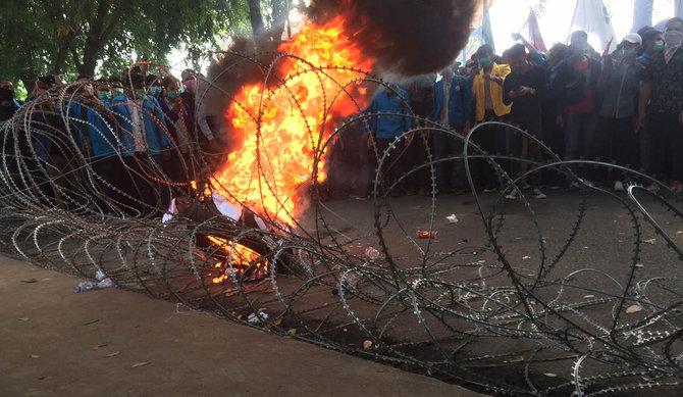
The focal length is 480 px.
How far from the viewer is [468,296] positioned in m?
3.51

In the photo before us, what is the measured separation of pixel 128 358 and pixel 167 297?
1276 millimetres

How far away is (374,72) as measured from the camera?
18.9 ft

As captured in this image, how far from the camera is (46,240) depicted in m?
7.12

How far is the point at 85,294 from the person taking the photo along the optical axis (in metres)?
4.05

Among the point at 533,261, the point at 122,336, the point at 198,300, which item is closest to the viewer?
the point at 122,336

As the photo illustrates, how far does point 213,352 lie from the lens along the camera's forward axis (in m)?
2.75

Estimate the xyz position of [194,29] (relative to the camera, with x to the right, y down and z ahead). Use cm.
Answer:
(-493, -566, 1614)

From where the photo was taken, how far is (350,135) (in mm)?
9430

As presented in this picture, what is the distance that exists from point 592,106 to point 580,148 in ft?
2.23

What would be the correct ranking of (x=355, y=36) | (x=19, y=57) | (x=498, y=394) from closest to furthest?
(x=498, y=394), (x=355, y=36), (x=19, y=57)

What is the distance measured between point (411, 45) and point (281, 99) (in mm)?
1632

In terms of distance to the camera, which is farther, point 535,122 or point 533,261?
point 535,122

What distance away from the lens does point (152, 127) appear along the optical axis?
773cm

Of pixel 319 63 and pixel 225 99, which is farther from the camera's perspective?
pixel 225 99

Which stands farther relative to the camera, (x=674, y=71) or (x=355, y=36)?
(x=674, y=71)

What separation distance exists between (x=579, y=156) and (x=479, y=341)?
6049 millimetres

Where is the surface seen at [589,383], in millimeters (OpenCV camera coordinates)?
(1142, 849, 2219)

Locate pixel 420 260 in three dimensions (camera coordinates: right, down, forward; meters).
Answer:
(0.76, 0.60, 4.64)

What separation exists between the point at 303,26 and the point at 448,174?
4.73 metres

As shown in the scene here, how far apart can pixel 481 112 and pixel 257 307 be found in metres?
5.97

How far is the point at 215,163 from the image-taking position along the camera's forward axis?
866 cm

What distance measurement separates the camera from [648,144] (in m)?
7.34
